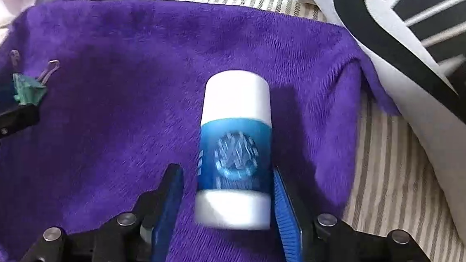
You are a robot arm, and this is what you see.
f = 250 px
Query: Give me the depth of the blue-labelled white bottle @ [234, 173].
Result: About 0.10 m.
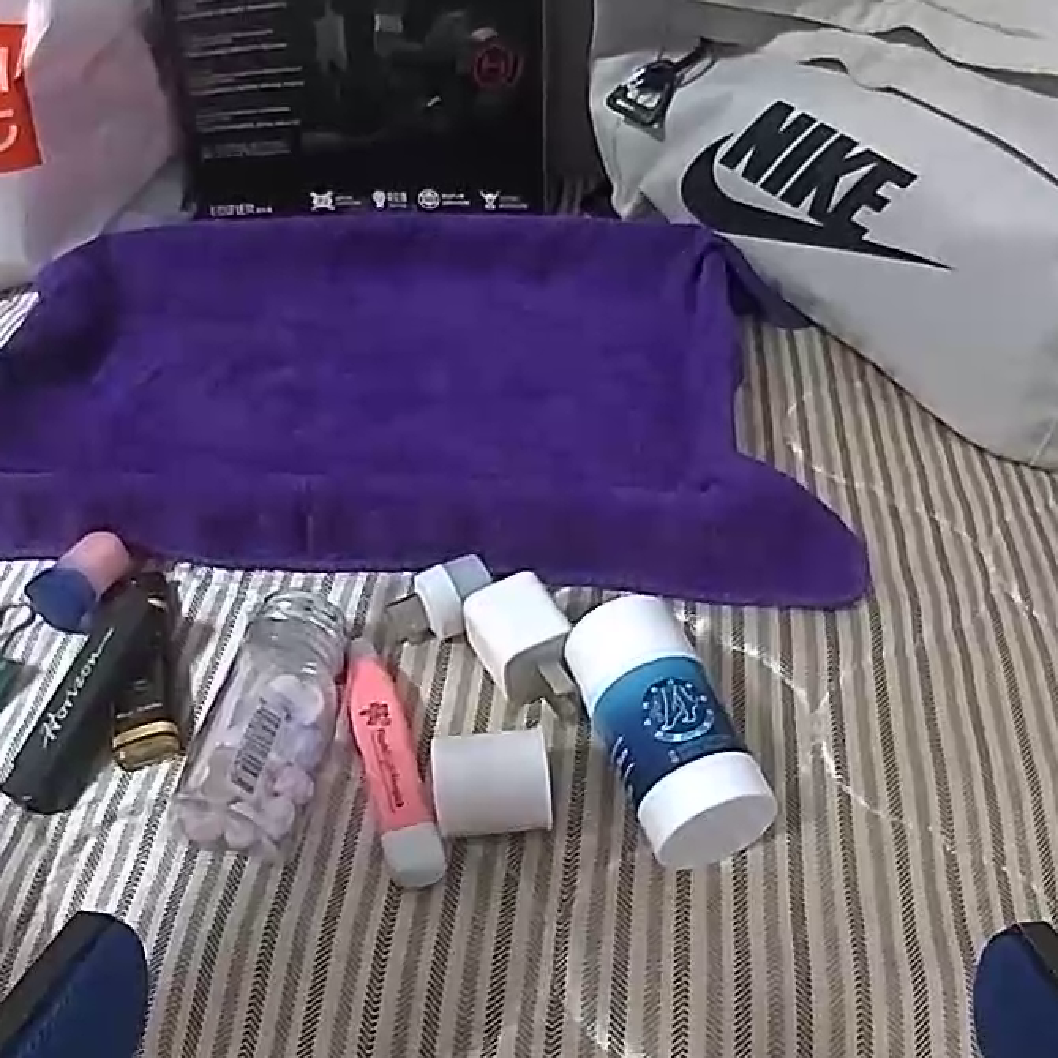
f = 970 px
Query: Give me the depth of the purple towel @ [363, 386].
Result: About 0.40 m.
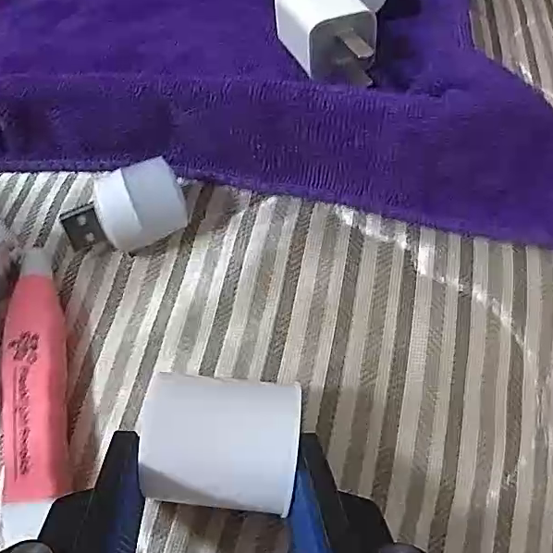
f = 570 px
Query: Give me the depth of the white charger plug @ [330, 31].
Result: About 0.17 m.
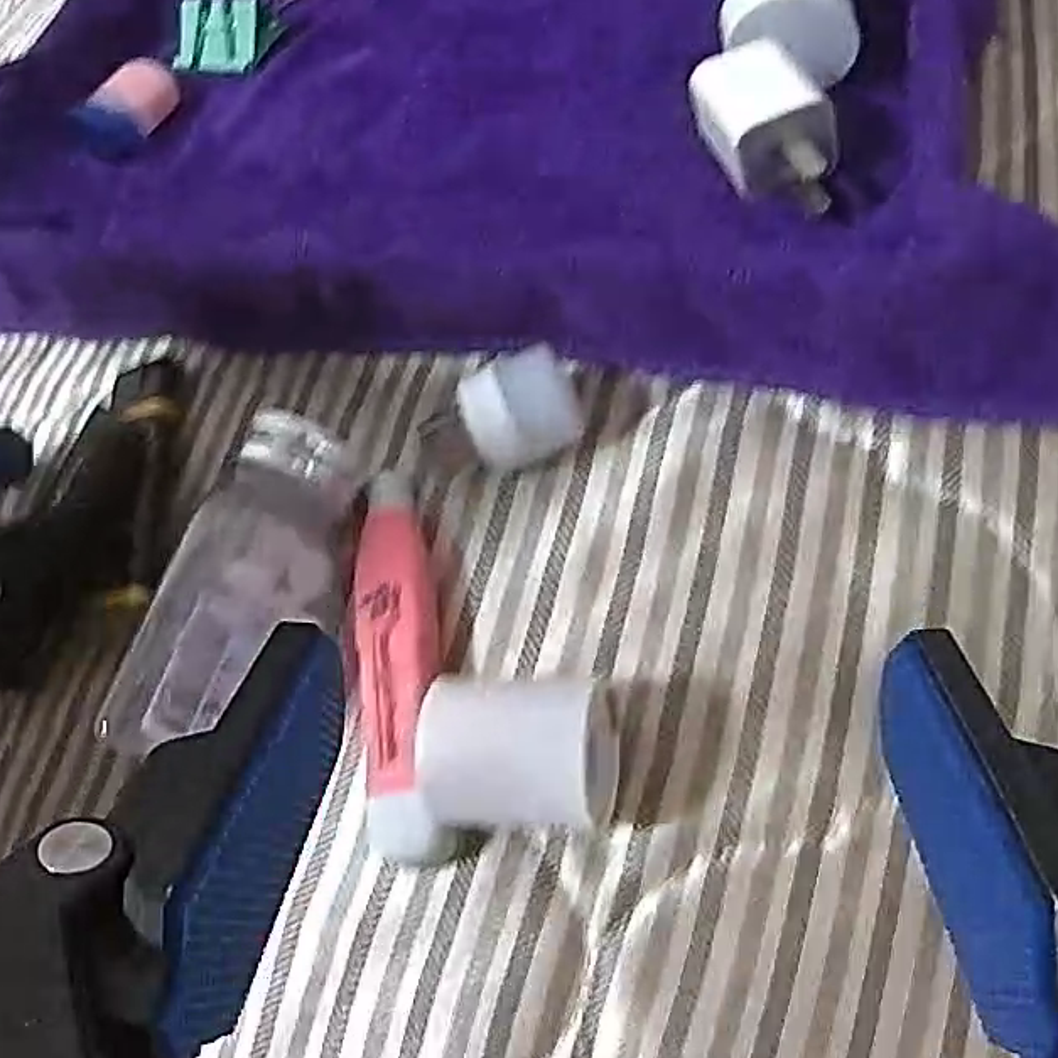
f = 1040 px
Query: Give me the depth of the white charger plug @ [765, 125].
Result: About 0.23 m.
